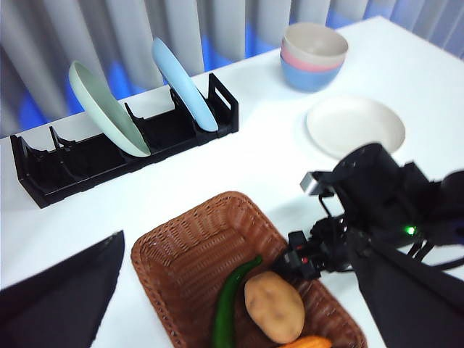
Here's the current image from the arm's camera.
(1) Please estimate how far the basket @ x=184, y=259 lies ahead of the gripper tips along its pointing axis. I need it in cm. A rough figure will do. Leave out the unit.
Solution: 34
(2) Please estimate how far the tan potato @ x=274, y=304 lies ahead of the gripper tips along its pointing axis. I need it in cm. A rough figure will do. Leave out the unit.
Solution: 21
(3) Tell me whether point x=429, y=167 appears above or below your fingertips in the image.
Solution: above
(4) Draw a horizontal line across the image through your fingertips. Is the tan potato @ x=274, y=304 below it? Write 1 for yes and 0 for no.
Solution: 1
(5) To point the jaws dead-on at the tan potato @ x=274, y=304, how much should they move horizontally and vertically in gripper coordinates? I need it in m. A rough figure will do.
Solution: right by 0.04; down by 0.22
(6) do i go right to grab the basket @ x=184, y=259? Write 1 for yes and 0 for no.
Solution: 0
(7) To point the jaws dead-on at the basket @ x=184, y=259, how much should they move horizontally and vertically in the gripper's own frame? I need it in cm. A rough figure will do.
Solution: left by 9; down by 24
